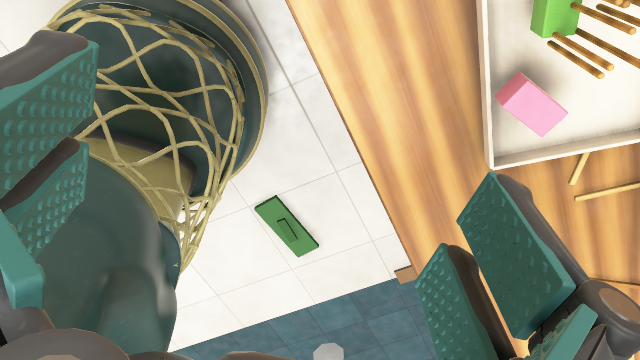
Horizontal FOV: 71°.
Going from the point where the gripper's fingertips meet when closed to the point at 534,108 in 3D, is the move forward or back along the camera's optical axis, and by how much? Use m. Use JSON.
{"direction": "forward", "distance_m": 0.305}

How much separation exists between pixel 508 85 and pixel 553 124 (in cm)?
6.0

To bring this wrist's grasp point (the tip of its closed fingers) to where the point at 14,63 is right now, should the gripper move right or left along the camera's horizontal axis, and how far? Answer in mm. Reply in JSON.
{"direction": "left", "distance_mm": 50}

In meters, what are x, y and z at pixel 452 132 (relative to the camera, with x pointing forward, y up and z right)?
(0.521, 0.056, 0.155)

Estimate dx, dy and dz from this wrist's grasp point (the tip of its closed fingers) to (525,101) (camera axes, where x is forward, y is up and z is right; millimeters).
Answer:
(301, 78, 212)

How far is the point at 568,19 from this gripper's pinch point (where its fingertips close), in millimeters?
372

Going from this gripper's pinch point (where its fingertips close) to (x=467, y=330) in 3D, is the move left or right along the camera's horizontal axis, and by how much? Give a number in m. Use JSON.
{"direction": "right", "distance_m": 0.052}

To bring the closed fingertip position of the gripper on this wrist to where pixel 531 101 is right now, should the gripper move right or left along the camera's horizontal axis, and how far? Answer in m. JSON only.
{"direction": "right", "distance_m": 0.218}

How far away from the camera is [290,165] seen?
1407 mm

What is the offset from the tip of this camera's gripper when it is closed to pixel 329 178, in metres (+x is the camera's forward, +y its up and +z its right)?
(1.301, 0.006, 0.041)

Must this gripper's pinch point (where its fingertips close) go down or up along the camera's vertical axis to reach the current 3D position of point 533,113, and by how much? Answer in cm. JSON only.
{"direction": "up", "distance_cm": 6.7}

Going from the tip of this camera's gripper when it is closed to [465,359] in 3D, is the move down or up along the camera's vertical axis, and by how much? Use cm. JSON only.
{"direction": "down", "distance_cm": 4.7}

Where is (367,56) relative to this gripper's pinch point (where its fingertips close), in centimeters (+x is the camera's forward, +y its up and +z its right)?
(33.4, 13.1, 6.1)

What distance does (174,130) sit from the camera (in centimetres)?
108.9

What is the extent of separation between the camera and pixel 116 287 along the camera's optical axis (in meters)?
0.563

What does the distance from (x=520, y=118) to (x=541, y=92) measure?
3.1 cm

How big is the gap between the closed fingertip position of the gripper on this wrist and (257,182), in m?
1.318

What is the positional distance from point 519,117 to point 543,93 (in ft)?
0.100

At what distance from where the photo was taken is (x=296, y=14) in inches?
17.53

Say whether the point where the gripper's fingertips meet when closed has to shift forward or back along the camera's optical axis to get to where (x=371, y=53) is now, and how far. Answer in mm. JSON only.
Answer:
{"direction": "forward", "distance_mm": 333}
